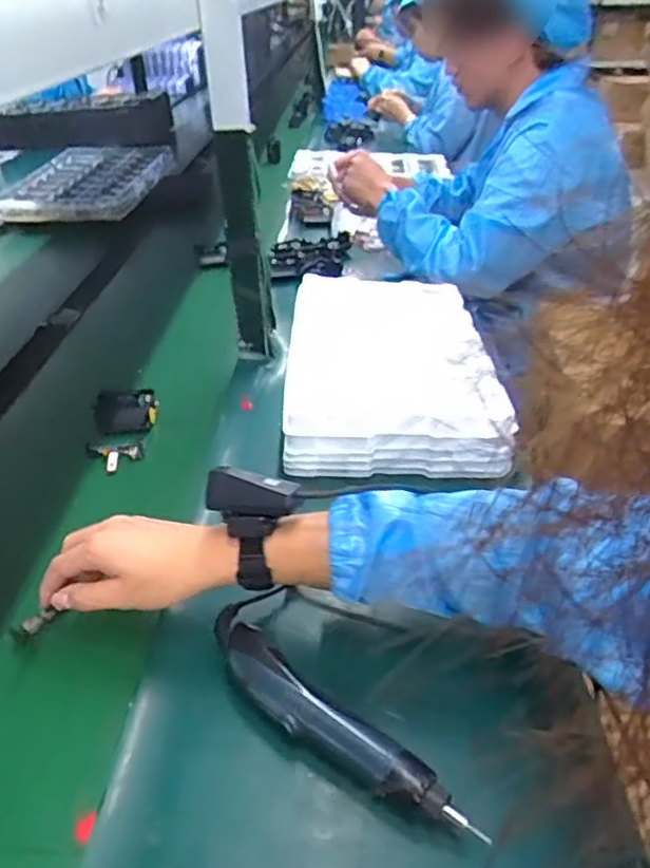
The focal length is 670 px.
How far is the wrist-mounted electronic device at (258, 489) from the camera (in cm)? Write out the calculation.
Opposite edges: (206, 481), (299, 503)
True size ≈ 7.3 cm
Apparent size = √((299 − 206)² + (503 − 481)²) = 96 px
Distance from the camera = focal length × true size ÷ apparent size = 670 × 7.3 ÷ 96 = 50.9 cm
